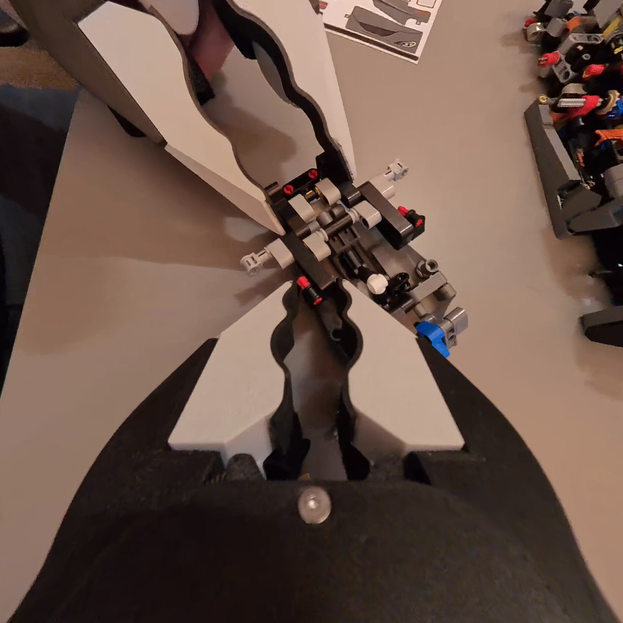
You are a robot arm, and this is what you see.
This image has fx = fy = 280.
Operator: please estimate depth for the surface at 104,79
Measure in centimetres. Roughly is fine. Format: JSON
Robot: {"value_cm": 10}
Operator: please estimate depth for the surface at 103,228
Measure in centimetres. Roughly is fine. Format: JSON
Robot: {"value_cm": 17}
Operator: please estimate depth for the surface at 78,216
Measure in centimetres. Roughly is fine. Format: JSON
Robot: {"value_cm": 17}
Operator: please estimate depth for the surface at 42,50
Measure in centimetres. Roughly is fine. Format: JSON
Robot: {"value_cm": 101}
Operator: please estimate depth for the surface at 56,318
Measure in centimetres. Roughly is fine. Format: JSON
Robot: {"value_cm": 16}
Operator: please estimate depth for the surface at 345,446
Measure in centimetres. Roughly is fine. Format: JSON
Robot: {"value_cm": 15}
